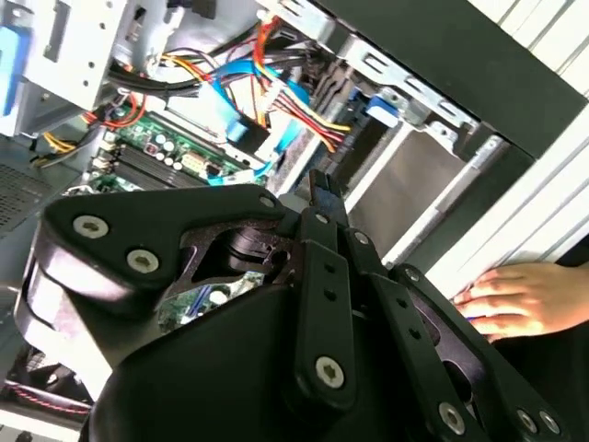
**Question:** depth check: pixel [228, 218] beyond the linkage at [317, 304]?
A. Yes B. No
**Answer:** A

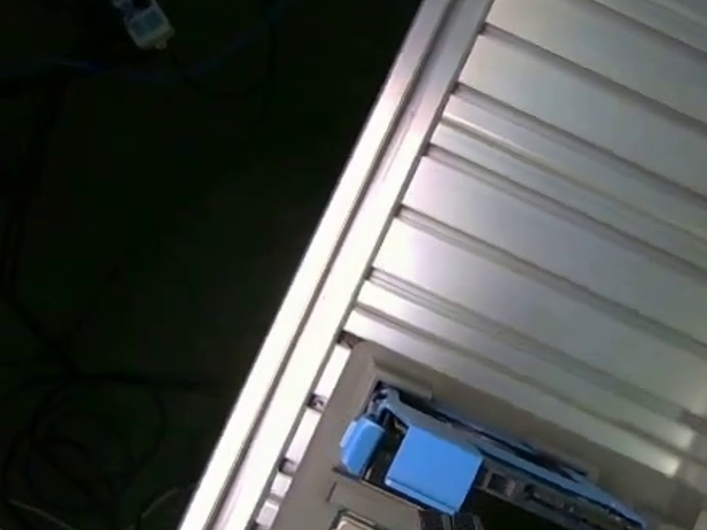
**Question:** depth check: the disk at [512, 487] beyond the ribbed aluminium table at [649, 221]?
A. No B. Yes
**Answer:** A

